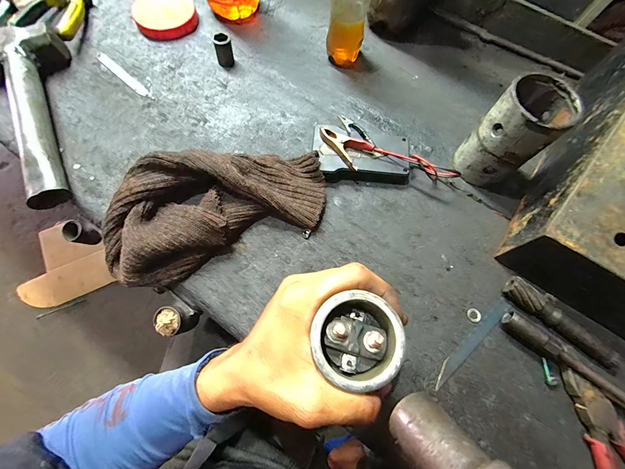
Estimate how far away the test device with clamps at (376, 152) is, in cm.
34.2
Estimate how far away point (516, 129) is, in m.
0.278
